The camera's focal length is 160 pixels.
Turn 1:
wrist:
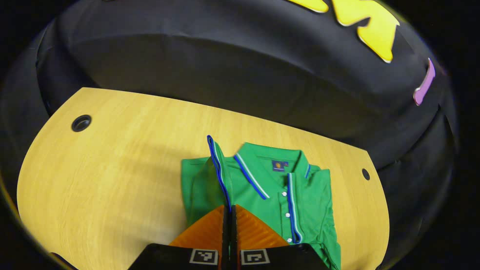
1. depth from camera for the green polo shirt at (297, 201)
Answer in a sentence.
I'd estimate 0.229 m.
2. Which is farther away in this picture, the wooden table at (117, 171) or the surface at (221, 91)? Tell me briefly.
The surface at (221, 91), I'd say.
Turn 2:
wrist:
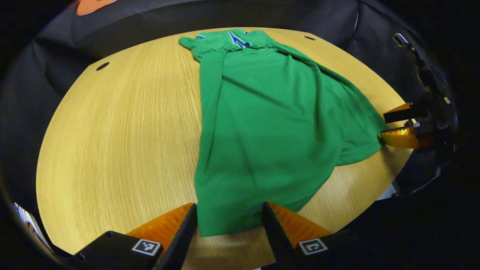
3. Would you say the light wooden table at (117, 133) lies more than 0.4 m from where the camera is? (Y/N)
N
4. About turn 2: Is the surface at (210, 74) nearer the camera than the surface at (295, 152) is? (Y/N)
N
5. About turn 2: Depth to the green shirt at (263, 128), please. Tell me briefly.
About 0.183 m from the camera.
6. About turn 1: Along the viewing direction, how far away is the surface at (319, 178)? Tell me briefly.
Roughly 0.279 m from the viewpoint.
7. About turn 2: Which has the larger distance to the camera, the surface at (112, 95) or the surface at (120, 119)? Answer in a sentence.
That would be the surface at (112, 95).
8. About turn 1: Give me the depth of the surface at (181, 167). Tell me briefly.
About 0.220 m.
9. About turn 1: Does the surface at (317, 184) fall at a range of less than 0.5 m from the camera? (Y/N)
Y
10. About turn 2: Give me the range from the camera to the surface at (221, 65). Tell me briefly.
About 0.256 m.
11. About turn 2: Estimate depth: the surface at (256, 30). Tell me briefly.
0.406 m.
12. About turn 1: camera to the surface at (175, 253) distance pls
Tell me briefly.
About 0.053 m from the camera.
